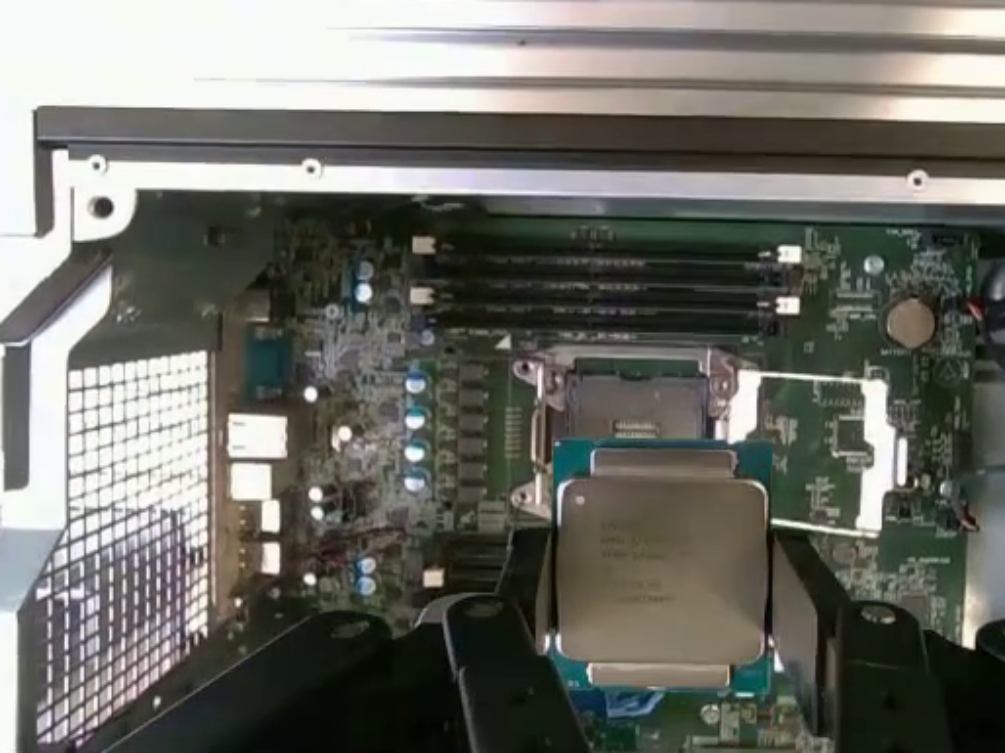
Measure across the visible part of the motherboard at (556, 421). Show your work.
Physical size ≈ 28.4 cm
Opposite edges: (292, 412), (968, 437)
Size in pixels = √((968 - 292)² + (437 - 412)²) = 676 px
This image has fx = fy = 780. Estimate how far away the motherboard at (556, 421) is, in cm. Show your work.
Depth = focal length · physical size / size in pixels = 780 · 28.4 / 676 = 32.8 cm
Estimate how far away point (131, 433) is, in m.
0.246
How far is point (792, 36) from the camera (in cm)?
17.6
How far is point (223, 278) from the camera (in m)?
0.257
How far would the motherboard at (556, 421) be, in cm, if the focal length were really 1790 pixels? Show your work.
Depth = focal length · physical size / size in pixels = 1790 · 28.4 / 676 = 75.2 cm
